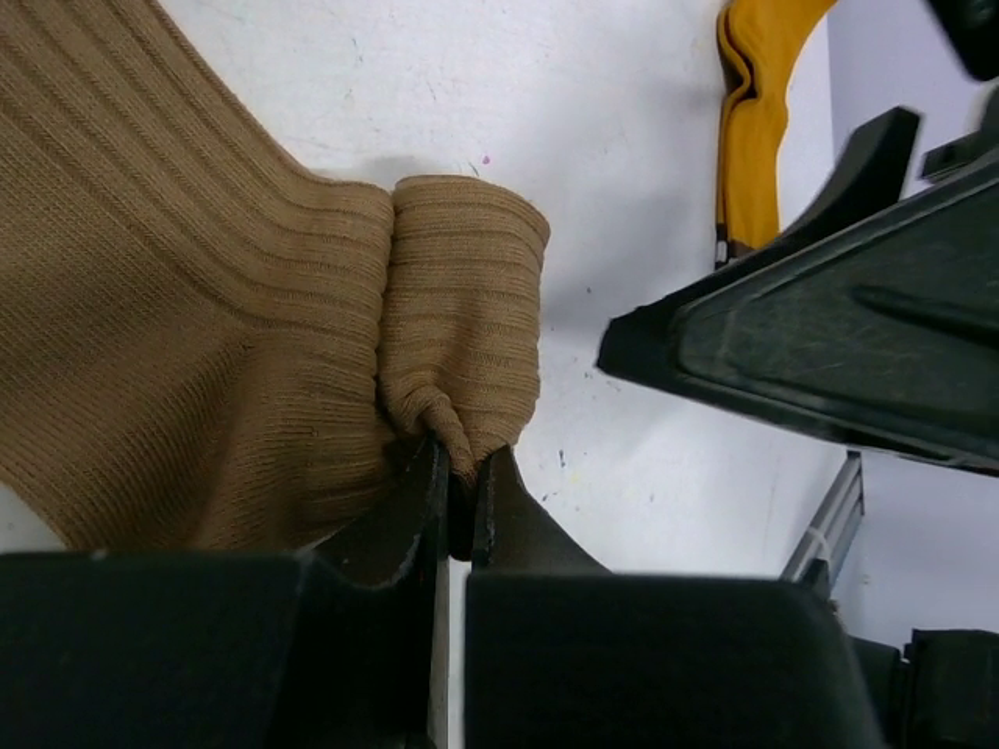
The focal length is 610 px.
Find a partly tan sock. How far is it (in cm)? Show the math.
Pixel: (459, 323)
Endpoints: (383, 324), (537, 333)
Apparent size = √((537 - 383)² + (333 - 324)²) = 154 px
Actual size ≈ 3.6 cm
Depth = focal length · actual size / apparent size = 610 · 3.6 / 154 = 14.3 cm
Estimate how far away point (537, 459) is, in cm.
20.7
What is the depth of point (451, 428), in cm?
13.2
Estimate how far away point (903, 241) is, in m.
0.112
